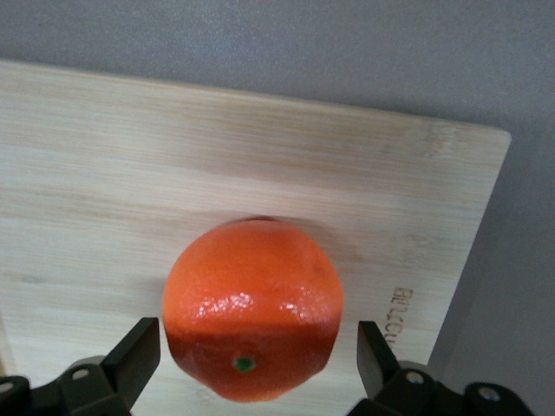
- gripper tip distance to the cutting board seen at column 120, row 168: 10.4 centimetres
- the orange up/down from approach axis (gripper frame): 3.5 centimetres up
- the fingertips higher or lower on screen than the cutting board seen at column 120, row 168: lower
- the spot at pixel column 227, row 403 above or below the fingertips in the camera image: below
